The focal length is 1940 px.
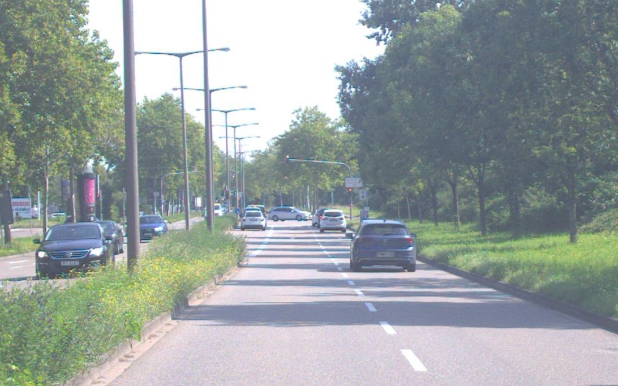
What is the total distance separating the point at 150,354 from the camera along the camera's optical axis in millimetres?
21397

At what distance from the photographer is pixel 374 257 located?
5274 centimetres

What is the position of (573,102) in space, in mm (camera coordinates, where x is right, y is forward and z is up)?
(6715, 49130, 2285)

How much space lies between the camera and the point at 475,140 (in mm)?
72871

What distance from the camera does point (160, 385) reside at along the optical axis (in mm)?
17568

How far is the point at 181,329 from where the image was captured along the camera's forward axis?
26107mm

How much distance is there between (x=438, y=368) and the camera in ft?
63.9

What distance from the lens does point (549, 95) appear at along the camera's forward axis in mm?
44667

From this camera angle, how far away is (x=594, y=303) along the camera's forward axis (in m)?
30.2

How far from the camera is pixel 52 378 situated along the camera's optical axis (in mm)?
14409
